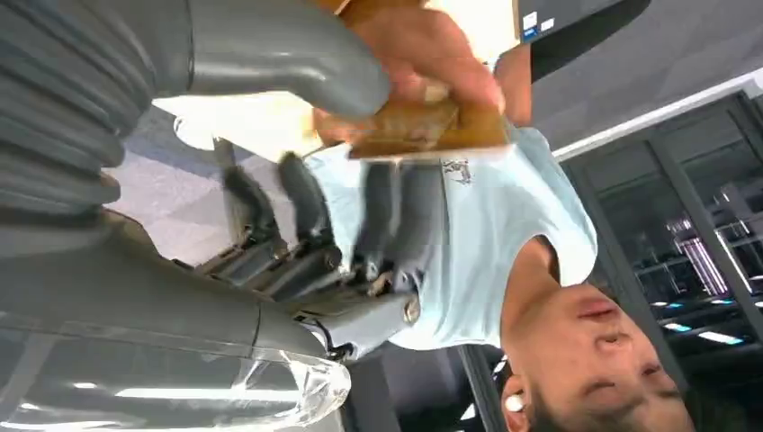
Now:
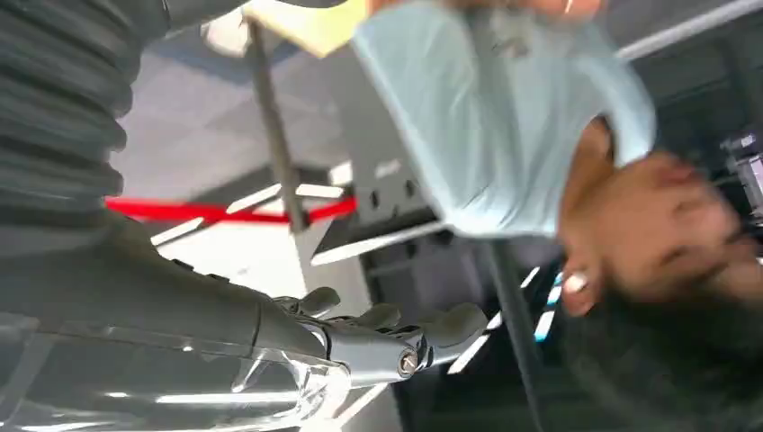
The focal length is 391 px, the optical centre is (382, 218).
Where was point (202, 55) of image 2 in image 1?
[172, 149]
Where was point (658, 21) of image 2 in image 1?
[593, 123]
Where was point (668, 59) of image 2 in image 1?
[606, 155]
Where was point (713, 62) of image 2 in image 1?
[644, 158]
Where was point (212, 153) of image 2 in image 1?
[175, 241]
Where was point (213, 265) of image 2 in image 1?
hidden
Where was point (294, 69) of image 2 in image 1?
[263, 163]
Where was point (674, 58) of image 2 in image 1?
[611, 153]
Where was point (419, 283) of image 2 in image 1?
[388, 373]
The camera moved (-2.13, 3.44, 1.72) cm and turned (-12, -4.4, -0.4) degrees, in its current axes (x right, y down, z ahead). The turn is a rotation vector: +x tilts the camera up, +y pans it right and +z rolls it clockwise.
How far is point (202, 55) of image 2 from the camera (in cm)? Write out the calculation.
Match in image 1: (172, 149)
Lens distortion: small
Corrected for the turn = (172, 149) rotated by (12, 4.4, 0.4) degrees = (199, 63)
Disparity in y = 63 - 55 = 8 px, too small to triangulate
Depth ≈ 165.0 cm
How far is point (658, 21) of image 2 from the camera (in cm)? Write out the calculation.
Match in image 1: (593, 123)
Lens distortion: small
Corrected for the turn = (593, 123) rotated by (12, 4.4, 0.4) degrees = (654, 25)
Disparity in x = 654 - 658 = -4 px, too small to triangulate
Depth ≈ 253.2 cm
